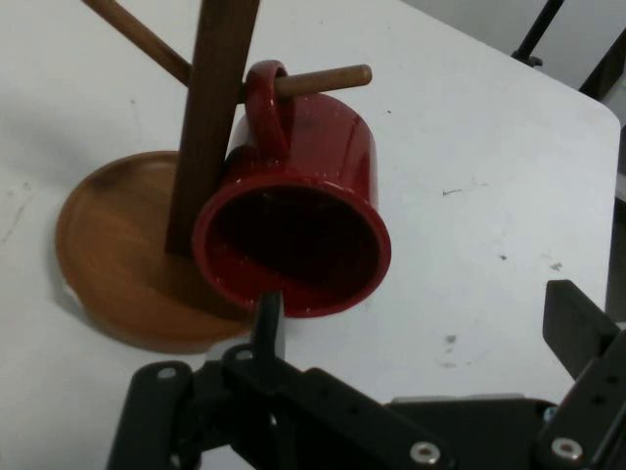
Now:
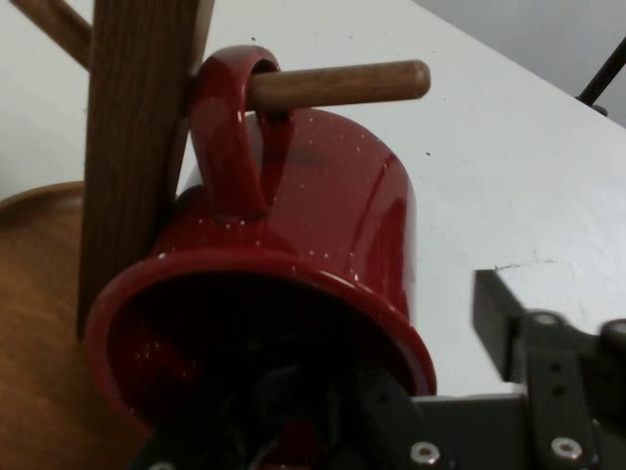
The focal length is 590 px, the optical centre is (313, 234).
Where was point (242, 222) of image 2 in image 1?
[276, 161]
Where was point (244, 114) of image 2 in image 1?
[273, 101]
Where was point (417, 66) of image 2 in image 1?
[364, 68]
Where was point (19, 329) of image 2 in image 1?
[128, 250]
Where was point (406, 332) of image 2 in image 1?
[373, 215]
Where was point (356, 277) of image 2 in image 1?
[343, 184]
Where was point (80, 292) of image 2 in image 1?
[171, 220]
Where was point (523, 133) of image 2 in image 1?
[464, 88]
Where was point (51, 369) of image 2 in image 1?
[153, 273]
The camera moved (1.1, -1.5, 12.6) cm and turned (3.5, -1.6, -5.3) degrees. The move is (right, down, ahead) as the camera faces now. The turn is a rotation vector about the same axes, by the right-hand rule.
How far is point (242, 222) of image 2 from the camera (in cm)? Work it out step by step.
In image 1: (276, 161)
Lens distortion: small
Corrected for the turn = (276, 161) rotated by (-3.5, 1.6, 5.3) degrees = (298, 195)
Shift in x = 298 - 242 = 56 px
Pixels from centre = 298 - 313 = -15 px
Depth = (focal length · move right - pixels from centre · move ahead) / shift = (590 · 1.1 - (-15) · 12.6) / 56 = (649 - (-189)) / 56 = 838 / 56 = 15.0 cm
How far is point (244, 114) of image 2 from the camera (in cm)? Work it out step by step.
In image 1: (273, 101)
Lens distortion: small
Corrected for the turn = (273, 101) rotated by (-3.5, 1.6, 5.3) degrees = (301, 136)
Shift in x = 301 - 244 = 57 px
Pixels from centre = 301 - 313 = -12 px
Depth = (focal length · move right - pixels from centre · move ahead) / shift = (590 · 1.1 - (-12) · 12.6) / 57 = (649 - (-151.2)) / 57 = 800.2 / 57 = 14.0 cm
